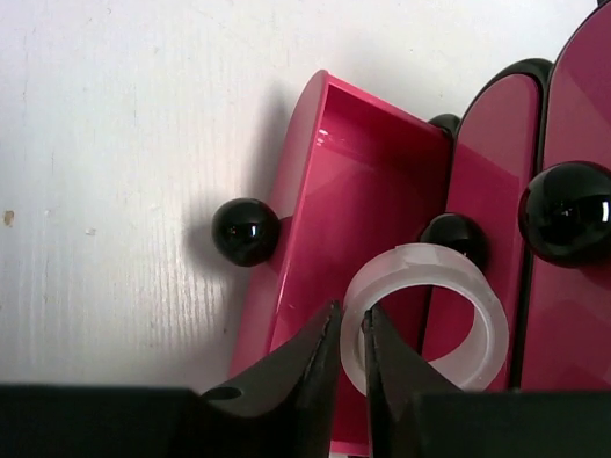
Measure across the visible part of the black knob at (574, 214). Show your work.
Physical size ≈ 2.9 cm
Edge pixels: (574, 162), (574, 266)
Apparent size = 266 − 162 = 104 px
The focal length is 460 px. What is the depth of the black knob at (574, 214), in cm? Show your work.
Distance from the camera = focal length × physical size / apparent size = 460 × 2.9 / 104 = 12.8 cm
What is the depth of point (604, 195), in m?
0.122
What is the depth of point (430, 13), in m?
0.330
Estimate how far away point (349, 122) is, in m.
0.249
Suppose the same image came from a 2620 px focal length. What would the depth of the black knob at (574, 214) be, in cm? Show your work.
Distance from the camera = focal length × physical size / apparent size = 2620 × 2.9 / 104 = 73.1 cm
